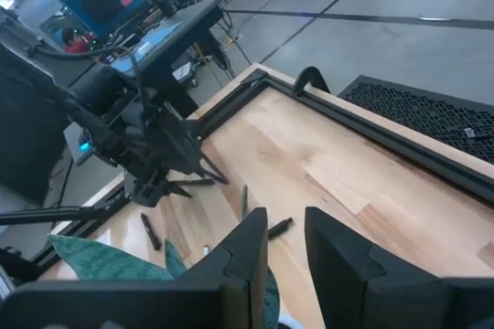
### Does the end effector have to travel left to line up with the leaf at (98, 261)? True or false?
true

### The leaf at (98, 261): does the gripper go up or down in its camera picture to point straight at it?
Down, in the camera frame.

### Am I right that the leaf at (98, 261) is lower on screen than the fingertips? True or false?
True.

